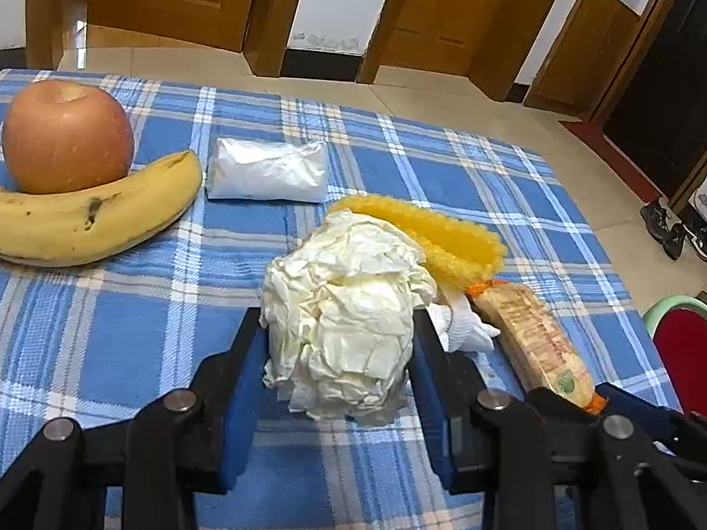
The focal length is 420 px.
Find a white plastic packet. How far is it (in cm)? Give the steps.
Position in the image: (268, 168)
Edge pixels: (207, 168), (327, 172)
Size in the image = √((327 - 207)² + (172 - 168)²) = 120 px
Physical size ≈ 7.0 cm
Distance = focal length · physical size / size in the image = 420 · 7.0 / 120 = 24.5 cm
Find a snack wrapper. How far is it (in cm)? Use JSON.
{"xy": [537, 341], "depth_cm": 20.0}
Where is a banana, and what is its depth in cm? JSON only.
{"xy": [79, 214], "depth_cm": 16.1}
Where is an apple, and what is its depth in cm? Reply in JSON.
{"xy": [68, 138], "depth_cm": 16.8}
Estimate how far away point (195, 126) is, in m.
0.282
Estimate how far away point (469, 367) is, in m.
0.090
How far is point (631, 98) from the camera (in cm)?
235.7
